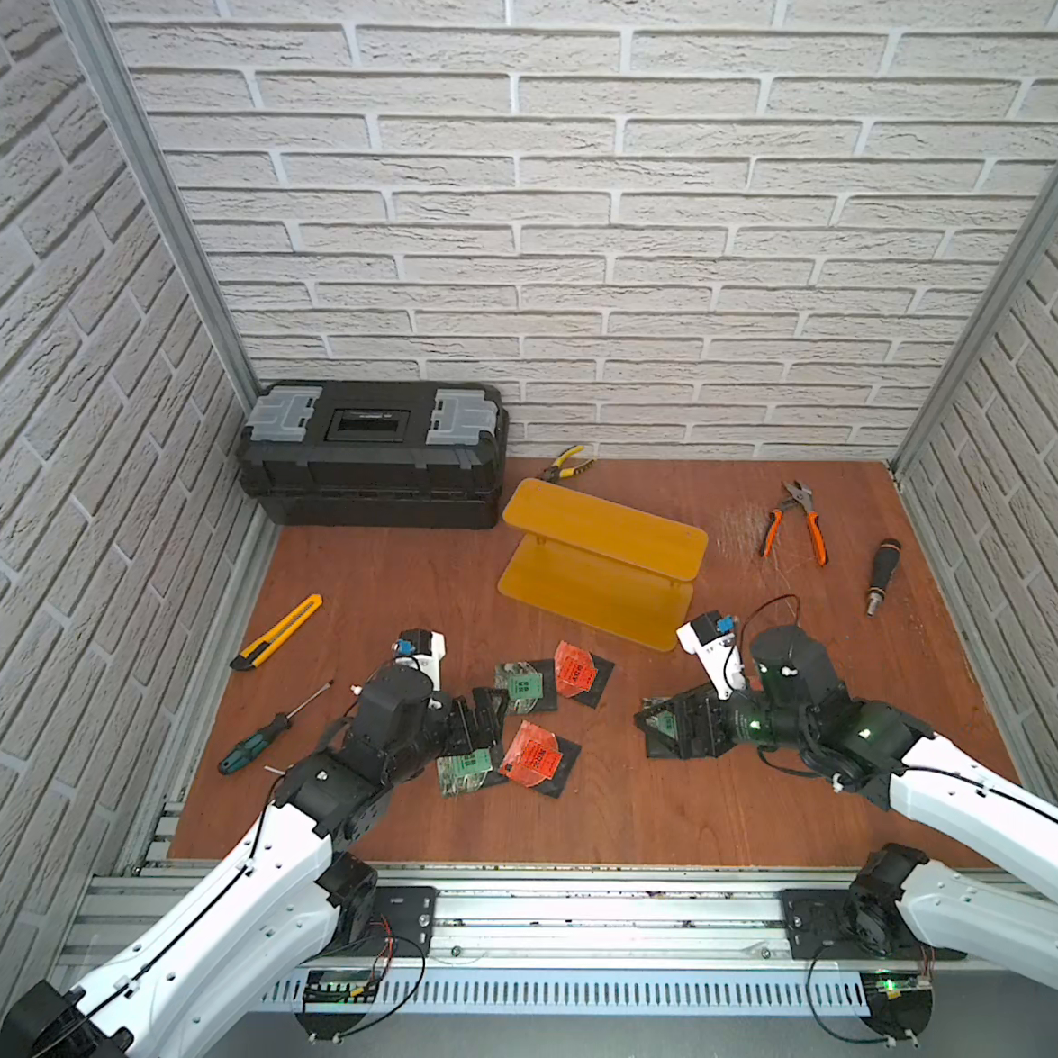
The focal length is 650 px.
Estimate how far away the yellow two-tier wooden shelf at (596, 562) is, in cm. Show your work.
Opposite edges: (579, 620), (614, 504)
Real span ~ 19.3 cm
Span in the image = sqrt((614 - 579)**2 + (620 - 504)**2) = 121 px
Distance from the camera = focal length * real span / span in the image = 650 * 19.3 / 121 = 103.7 cm
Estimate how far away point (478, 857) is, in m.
0.82
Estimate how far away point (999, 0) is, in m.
0.72
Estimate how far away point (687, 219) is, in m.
0.92
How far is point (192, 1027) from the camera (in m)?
0.49
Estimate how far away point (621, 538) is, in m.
0.94
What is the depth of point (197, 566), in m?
1.00
